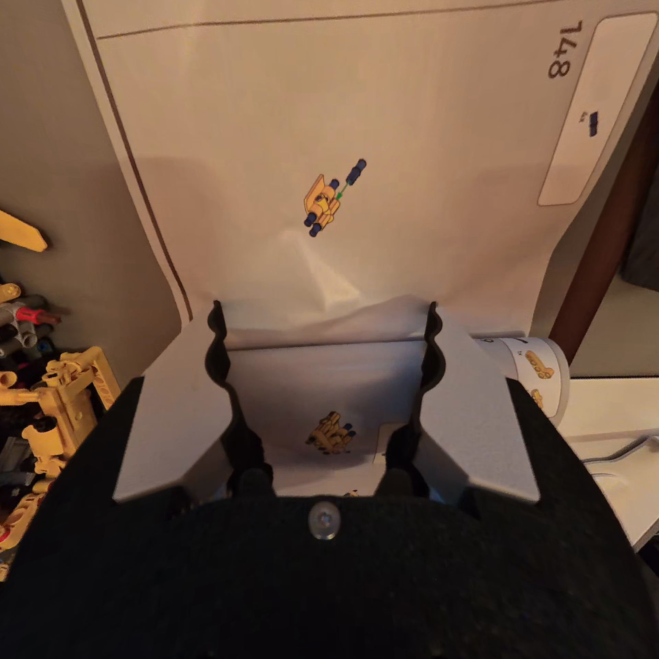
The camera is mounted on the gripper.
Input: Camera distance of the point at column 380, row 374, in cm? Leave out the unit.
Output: 13.2
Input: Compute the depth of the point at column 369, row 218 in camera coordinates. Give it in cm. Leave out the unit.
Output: 12.6
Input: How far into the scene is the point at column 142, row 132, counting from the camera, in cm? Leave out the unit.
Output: 11.0
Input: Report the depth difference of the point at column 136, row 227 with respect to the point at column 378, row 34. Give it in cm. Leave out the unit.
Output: 3.3
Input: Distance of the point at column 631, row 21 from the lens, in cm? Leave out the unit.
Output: 9.7
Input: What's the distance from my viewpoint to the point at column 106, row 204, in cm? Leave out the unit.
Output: 12.7
